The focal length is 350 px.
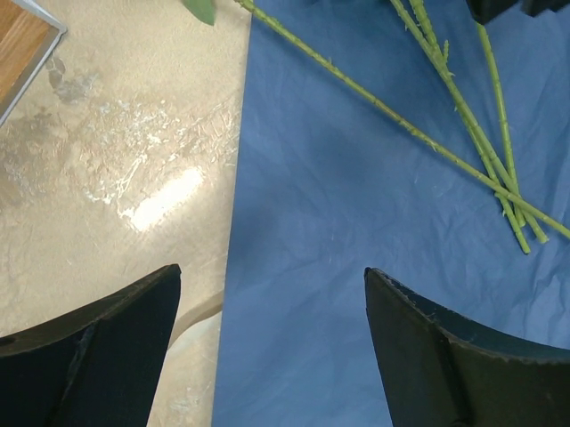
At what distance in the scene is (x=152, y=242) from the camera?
0.269 meters

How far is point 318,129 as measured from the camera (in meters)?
0.262

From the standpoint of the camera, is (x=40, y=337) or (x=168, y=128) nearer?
(x=40, y=337)

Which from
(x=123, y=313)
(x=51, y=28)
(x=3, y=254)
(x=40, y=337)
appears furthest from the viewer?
(x=3, y=254)

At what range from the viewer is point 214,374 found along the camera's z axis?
290mm

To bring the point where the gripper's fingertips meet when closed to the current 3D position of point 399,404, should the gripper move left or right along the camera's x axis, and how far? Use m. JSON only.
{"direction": "right", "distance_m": 0.041}

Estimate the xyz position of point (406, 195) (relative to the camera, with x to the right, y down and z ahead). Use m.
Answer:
(0.093, -0.017, 0.277)

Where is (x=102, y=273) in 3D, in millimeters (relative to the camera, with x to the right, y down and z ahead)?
(-147, 45, 269)

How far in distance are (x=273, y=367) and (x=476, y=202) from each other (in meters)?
0.213

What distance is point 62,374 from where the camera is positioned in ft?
0.228

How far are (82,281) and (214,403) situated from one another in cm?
14.1

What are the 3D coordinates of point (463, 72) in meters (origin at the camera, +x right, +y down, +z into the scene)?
(0.134, -0.112, 0.268)

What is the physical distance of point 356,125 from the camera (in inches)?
10.43

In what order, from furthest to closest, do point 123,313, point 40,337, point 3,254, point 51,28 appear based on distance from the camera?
point 3,254, point 51,28, point 123,313, point 40,337

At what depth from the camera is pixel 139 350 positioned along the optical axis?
0.346 feet

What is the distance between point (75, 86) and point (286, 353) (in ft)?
0.834

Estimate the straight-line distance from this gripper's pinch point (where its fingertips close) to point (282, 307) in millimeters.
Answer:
129

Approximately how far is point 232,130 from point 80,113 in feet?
0.360

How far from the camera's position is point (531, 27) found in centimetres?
26.6

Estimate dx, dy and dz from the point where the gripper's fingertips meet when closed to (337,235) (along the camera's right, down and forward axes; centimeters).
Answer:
(4.6, -0.9, 12.9)

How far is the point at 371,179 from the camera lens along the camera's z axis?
27.2cm

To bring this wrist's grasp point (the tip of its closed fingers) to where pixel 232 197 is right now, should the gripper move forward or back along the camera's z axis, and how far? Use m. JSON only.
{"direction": "forward", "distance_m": 0.120}

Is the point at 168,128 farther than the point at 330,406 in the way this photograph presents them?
No

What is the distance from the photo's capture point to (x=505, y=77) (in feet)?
0.889

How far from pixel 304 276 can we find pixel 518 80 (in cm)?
23.0

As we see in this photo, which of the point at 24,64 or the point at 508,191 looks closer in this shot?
the point at 24,64

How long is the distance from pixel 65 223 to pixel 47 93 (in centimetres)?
9.5
